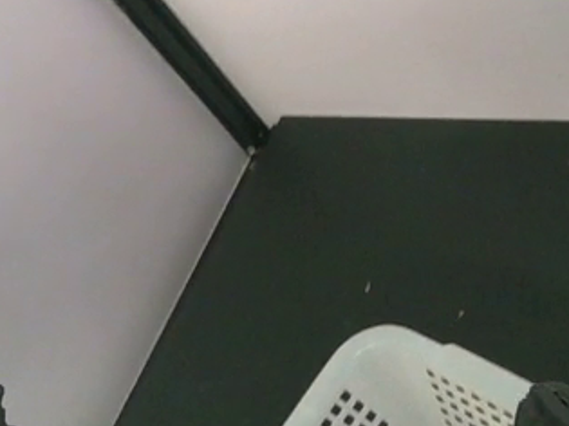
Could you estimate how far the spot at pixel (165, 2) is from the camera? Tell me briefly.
About 0.689 m from the camera.
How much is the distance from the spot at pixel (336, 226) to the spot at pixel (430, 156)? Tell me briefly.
It's about 0.107 m.
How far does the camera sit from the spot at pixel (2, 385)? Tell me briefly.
Close to 0.621 m.
